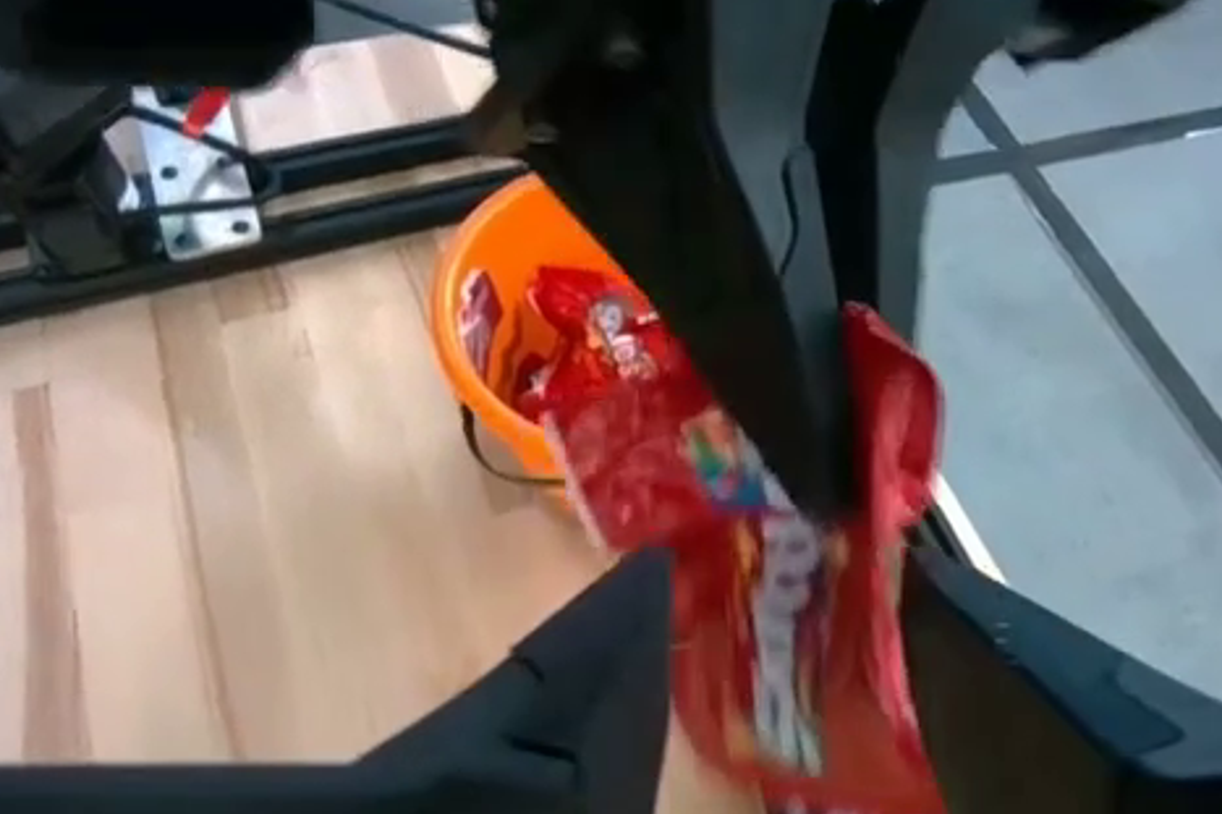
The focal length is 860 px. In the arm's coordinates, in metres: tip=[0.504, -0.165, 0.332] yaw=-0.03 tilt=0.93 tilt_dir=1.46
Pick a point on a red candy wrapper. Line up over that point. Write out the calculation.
Red candy wrapper: pixel (794, 702)
Where the gripper would land: (766, 687)
Error right in the picture ≈ 0.004 m
Error up in the picture ≈ -0.002 m
Picture right, in the arm's axes = (cos(yaw), sin(yaw)) = (cos(-0.03), sin(-0.03)) = (1.000, -0.030)
Picture up, in the arm's axes = (-sin(yaw), cos(yaw)) = (0.030, 1.000)
Move = error right × picture right + error up × picture up = 0.004 × (1.000, -0.030) + (-0.002) × (0.030, 1.000) = (0.004, -0.002) m
New position = tip + move = (0.504, -0.165) + (0.004, -0.002) = (0.508, -0.167) m
Length of the move = √(0.004² + (-0.002)²) = 0.004 m
Lined up already (within 0.02 m)? 0.004 < 0.02, so yes
